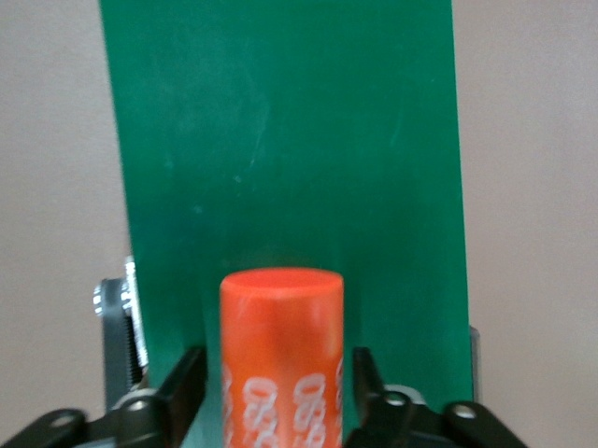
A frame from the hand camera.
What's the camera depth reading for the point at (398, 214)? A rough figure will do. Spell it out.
Sixteen centimetres.
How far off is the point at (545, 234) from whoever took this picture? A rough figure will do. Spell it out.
Twenty-six centimetres.
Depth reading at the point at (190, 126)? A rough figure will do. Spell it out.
Fifteen centimetres.
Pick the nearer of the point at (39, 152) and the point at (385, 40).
The point at (385, 40).
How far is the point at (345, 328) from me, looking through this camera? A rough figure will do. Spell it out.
Sixteen centimetres.
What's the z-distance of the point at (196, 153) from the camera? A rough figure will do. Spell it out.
Fifteen centimetres.
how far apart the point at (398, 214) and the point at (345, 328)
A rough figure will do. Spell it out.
Six centimetres.
